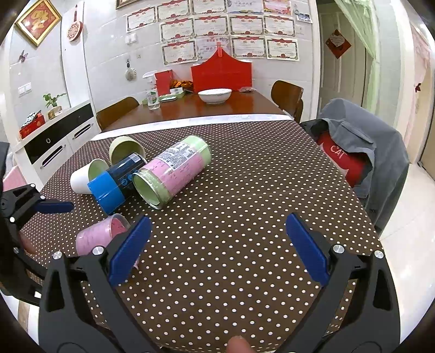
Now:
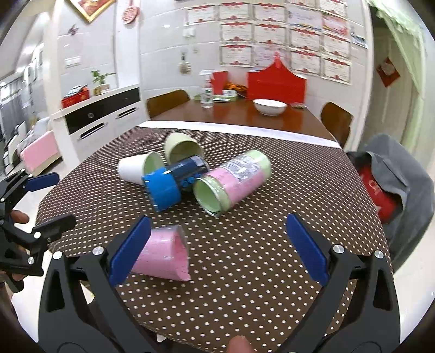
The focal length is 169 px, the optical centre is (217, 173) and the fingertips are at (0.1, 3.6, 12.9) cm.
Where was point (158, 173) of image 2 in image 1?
[99, 177]
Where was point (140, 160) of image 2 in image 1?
[86, 170]
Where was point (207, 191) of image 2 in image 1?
[144, 184]
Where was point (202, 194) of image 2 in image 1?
[142, 189]
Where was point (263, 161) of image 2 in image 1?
[199, 144]
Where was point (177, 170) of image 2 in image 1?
[117, 170]
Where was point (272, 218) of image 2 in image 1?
[218, 199]
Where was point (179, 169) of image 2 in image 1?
[118, 169]
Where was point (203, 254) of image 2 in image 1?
[152, 248]
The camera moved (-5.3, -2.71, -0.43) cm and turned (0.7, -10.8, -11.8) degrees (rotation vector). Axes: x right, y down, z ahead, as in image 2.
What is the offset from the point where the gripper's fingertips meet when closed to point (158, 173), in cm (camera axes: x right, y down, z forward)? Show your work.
Match in image 1: (99, 177)
Lens distortion: too large to triangulate
Estimated depth: about 28.1 cm
Right of the camera: about -10.3 cm
Down from the camera: about 0.0 cm
From the fingertips = (right, down, depth) - fingertips = (-10.3, 0.0, 28.1) - (0.1, 3.6, 12.9) = (-10.4, -3.6, 15.2) cm
If I closed now, would that point be between the fingertips? no
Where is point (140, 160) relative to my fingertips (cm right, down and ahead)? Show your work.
Match in image 1: (86, 170)
Lens distortion: too large to triangulate
Estimated depth: about 31.8 cm
Right of the camera: about -15.6 cm
Down from the camera: about -2.5 cm
From the fingertips = (right, down, depth) - fingertips = (-15.6, -2.5, 31.8) - (0.1, 3.6, 12.9) = (-15.7, -6.1, 18.9) cm
If I closed now, would that point be between the fingertips? no
